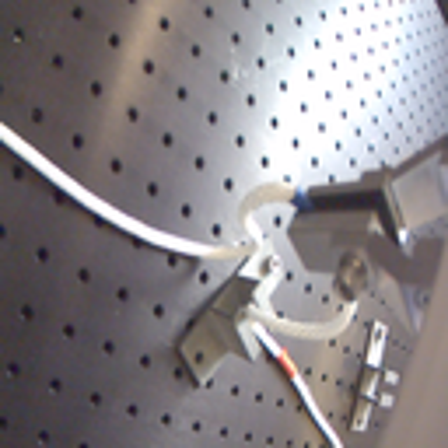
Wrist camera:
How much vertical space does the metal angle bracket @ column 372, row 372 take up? About 2.8cm.
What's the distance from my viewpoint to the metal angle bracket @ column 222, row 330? About 23.3cm.
